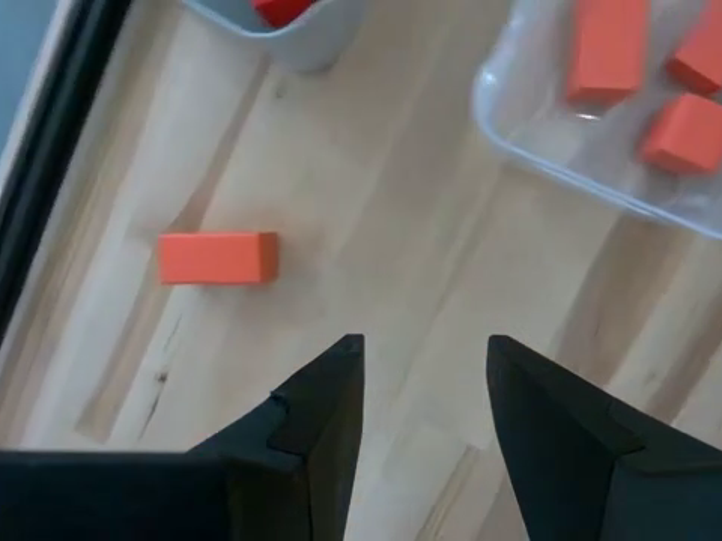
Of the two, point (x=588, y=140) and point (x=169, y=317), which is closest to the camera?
point (x=588, y=140)
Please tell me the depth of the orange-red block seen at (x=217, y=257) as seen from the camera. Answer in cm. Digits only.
28.0
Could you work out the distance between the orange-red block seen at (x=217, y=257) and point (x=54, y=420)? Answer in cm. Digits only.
17.8
